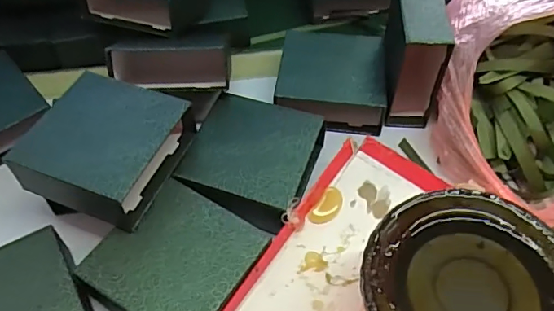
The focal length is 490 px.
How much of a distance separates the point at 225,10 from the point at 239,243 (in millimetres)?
261

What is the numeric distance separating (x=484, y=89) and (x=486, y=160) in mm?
62

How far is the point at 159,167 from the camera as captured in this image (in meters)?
0.36

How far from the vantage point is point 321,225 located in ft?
1.15

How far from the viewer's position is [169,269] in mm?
309

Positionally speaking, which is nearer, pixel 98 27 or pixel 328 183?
pixel 328 183

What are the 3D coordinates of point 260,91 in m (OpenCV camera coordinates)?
(-0.016, -0.060, 0.460)

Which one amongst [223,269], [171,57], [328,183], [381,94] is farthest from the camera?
[171,57]

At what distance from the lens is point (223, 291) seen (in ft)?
0.99

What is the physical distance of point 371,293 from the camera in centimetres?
25.3

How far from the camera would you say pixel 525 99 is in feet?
1.27

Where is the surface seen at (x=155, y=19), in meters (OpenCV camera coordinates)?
(-0.114, -0.127, 0.460)

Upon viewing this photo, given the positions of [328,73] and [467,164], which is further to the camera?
[328,73]

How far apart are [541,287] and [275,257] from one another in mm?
161

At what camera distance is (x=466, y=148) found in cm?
37.4

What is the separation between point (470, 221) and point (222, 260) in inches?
5.98

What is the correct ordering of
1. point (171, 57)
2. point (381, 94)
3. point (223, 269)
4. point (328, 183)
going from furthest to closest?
1. point (171, 57)
2. point (381, 94)
3. point (328, 183)
4. point (223, 269)

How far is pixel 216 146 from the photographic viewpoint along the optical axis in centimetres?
37.2

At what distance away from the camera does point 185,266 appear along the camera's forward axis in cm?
31.0

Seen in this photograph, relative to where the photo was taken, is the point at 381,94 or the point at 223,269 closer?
the point at 223,269

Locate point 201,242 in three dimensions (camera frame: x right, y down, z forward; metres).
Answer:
(-0.049, 0.057, 0.320)

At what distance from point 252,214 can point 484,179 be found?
0.575 feet

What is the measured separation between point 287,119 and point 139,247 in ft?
0.48
